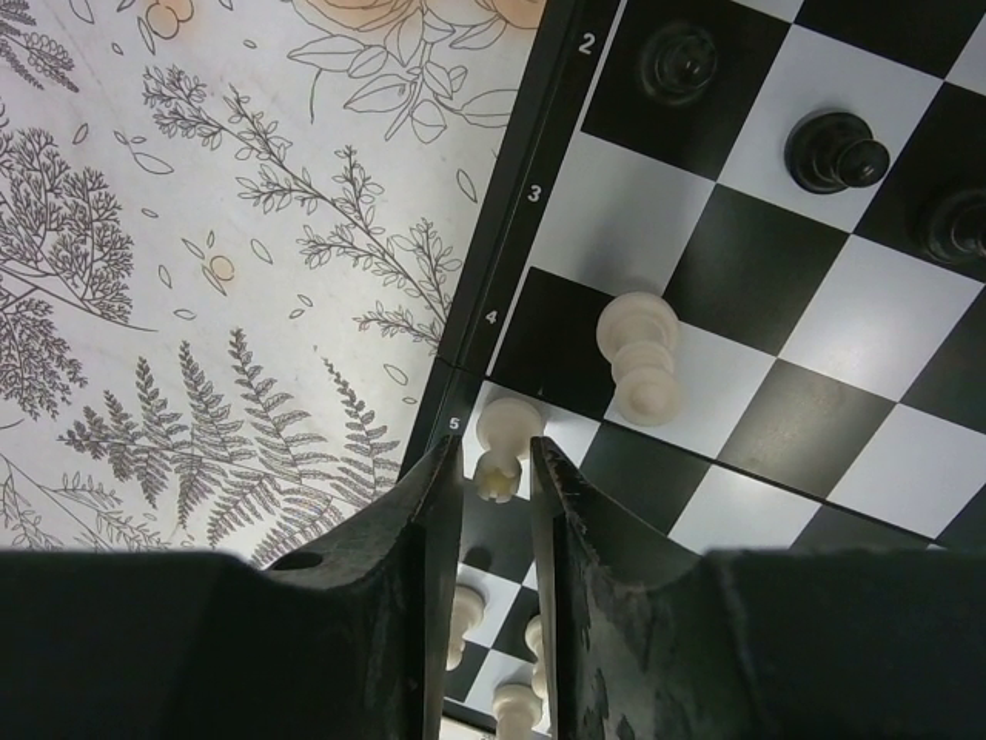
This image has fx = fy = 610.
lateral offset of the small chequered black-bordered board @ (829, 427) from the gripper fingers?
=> right 84 millimeters
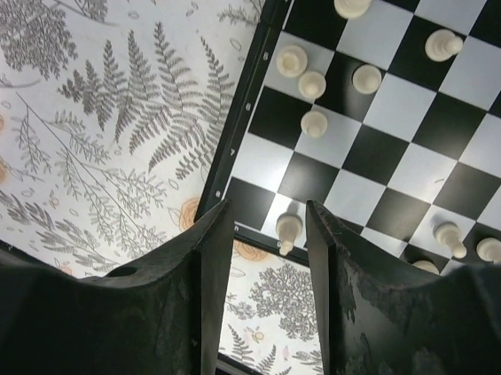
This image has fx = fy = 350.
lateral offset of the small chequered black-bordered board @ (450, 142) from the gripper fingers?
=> right 109 millimeters
